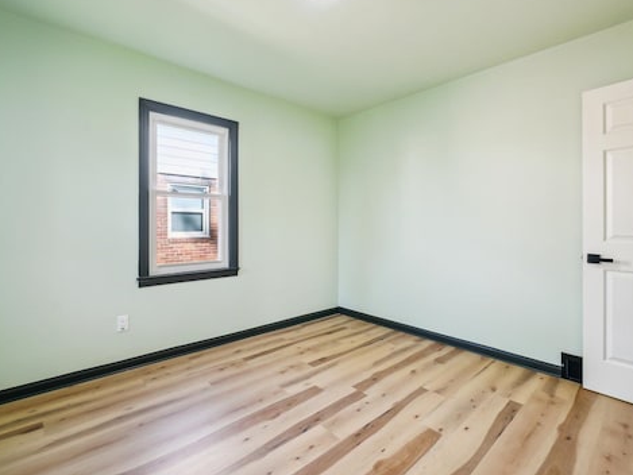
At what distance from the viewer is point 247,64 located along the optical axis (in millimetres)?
2832

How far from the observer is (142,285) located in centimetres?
279

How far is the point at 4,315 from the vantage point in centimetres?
227

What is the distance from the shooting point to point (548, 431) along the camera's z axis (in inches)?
73.1

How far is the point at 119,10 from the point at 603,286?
3.91 metres

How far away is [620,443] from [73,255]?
3.77 meters

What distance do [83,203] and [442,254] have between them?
127 inches

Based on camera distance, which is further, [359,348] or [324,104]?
[324,104]

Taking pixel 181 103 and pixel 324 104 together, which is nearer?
pixel 181 103

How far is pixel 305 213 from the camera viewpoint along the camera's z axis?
3.97m

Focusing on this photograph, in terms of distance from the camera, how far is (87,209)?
2.53 meters

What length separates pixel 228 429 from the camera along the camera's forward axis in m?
1.96

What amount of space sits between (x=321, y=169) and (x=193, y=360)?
262 centimetres

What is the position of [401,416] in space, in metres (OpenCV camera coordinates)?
(0.55, 1.14, 2.05)

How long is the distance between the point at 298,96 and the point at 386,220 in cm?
177

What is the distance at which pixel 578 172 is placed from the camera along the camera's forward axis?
2.33 meters

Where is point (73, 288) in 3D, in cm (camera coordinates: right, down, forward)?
(-184, 38, 249)

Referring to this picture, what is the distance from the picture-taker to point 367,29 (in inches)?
88.5

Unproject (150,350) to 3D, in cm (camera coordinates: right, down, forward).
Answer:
(-144, 98, 286)

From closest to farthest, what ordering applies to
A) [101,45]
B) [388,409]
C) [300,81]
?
[388,409] < [101,45] < [300,81]

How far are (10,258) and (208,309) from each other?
4.95ft

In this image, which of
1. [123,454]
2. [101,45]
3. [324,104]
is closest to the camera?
[123,454]

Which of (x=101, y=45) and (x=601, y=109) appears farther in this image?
(x=101, y=45)
